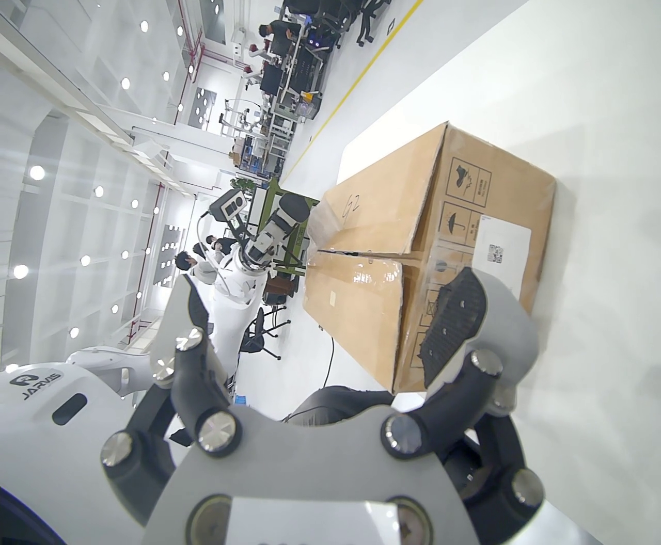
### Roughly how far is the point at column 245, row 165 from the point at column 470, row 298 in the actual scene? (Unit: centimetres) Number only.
641.7

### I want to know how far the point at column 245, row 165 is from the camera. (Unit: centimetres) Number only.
571.9

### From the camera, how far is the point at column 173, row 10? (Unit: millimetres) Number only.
4678

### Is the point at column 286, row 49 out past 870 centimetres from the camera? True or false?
false

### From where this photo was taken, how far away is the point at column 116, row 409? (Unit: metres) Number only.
0.396

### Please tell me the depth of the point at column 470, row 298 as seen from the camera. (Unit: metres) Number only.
0.084

